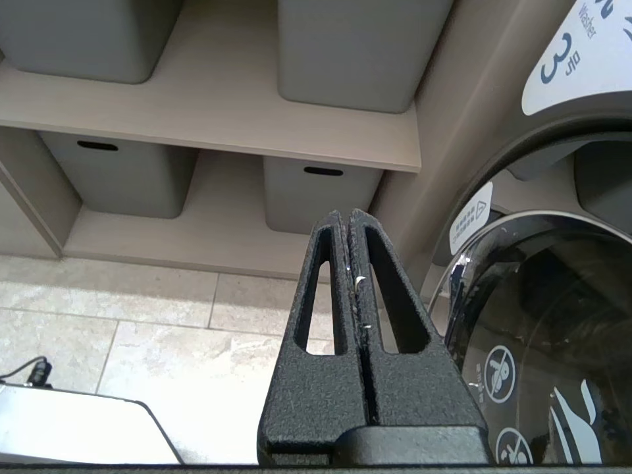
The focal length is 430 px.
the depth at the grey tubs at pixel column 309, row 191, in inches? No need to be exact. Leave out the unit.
36
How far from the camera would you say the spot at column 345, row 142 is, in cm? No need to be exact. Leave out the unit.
70
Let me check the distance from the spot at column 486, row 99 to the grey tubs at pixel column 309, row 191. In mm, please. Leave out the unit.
464
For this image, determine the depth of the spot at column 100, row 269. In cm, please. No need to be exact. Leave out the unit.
100
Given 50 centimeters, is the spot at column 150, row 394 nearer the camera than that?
No
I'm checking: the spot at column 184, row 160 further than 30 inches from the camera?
Yes
